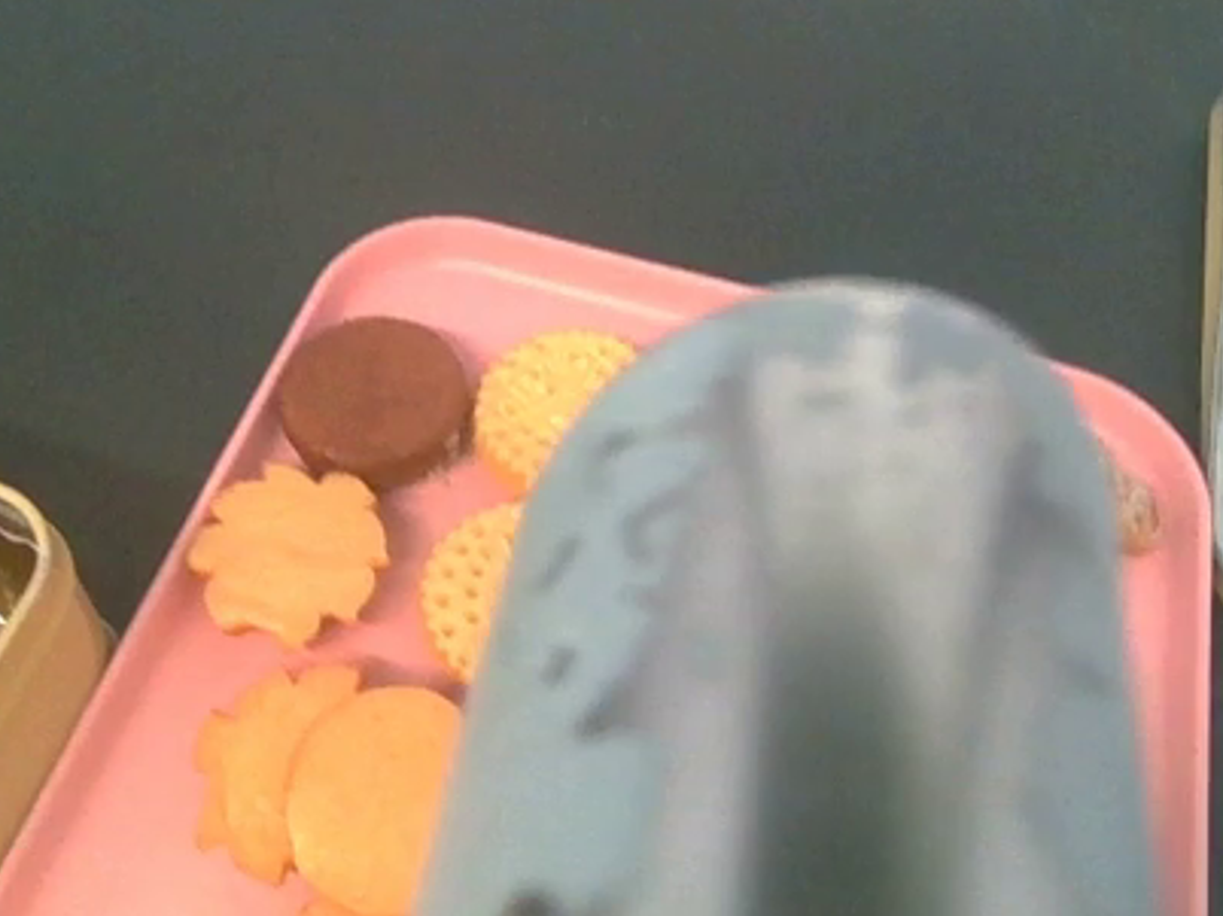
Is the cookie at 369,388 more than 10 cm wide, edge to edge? No.
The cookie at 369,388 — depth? That's 31.0 cm.
